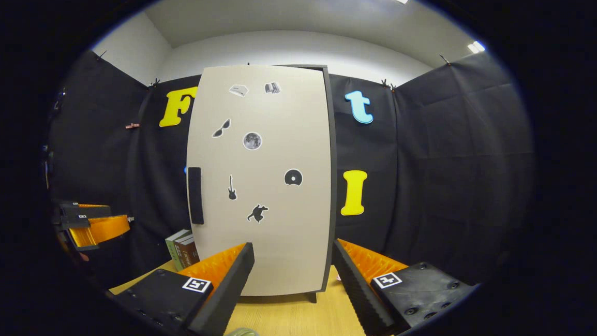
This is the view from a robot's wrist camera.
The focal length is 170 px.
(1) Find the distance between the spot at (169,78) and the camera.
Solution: approximately 66.6 cm
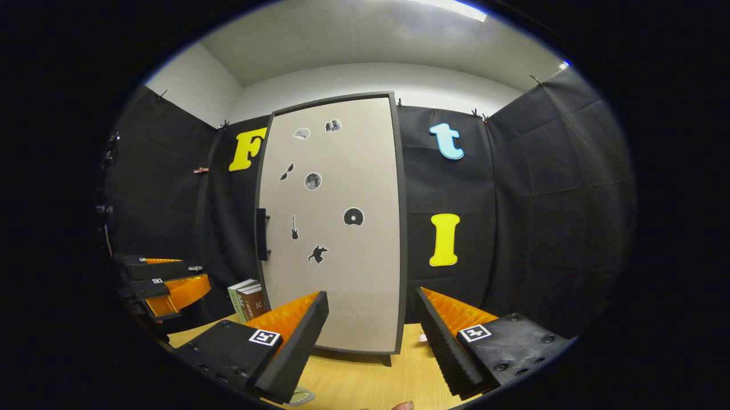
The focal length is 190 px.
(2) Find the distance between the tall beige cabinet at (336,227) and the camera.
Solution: approximately 39.8 cm
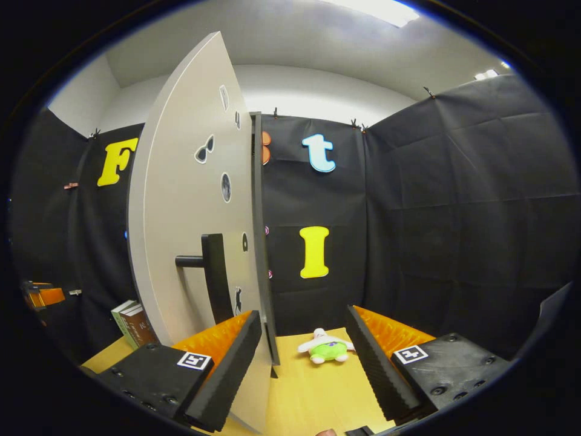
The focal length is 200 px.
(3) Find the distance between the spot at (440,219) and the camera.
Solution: approximately 60.9 cm
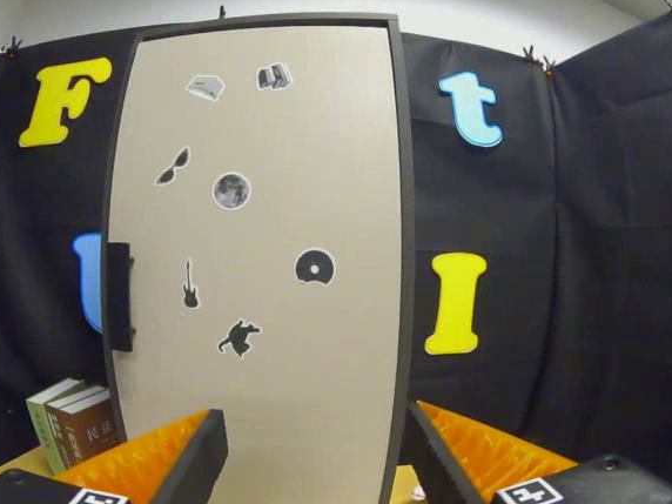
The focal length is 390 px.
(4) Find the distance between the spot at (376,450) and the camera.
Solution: approximately 39.6 cm
